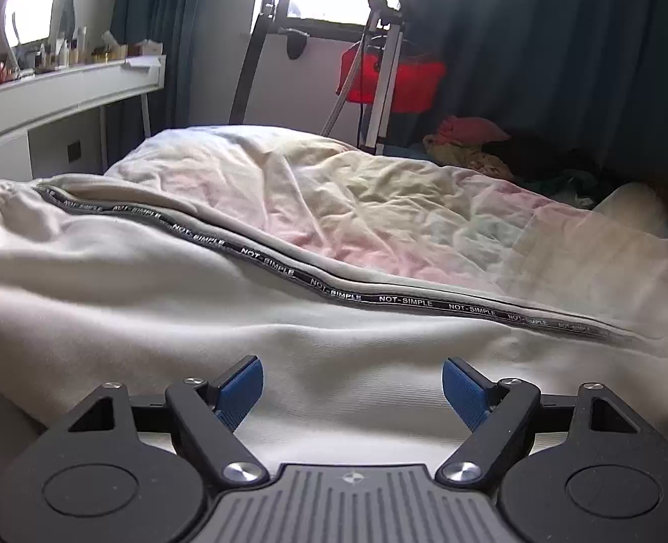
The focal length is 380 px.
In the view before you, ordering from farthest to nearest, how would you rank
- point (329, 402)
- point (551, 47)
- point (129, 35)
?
point (129, 35), point (551, 47), point (329, 402)

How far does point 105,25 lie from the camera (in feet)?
4.82

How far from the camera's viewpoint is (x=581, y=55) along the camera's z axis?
119.1 centimetres

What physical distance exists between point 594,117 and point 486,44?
601mm

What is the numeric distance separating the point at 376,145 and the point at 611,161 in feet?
3.94

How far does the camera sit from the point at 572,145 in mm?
1405

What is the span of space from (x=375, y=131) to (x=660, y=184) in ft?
4.28

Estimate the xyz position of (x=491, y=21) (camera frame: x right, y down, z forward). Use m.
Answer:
(0.668, -1.095, 1.262)

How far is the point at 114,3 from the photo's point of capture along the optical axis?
4.750ft

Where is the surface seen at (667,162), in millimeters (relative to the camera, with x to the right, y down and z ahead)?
(1658, -556, 1254)

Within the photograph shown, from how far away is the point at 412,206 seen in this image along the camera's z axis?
49.8 centimetres

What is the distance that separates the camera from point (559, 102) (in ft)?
4.39

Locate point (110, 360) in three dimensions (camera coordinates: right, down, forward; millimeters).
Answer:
(-105, 41, 150)

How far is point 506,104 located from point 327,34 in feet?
3.00

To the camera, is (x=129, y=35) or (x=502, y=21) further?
(x=129, y=35)

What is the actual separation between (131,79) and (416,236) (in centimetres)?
158.8

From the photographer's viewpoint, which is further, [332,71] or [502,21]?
[332,71]

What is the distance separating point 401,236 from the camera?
43.0cm

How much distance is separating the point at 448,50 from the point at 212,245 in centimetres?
158.4

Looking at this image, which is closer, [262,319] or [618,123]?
[262,319]

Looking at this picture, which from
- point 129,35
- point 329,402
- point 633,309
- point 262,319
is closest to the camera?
point 329,402

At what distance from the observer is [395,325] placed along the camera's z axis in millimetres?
253

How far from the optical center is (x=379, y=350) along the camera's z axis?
0.744 ft
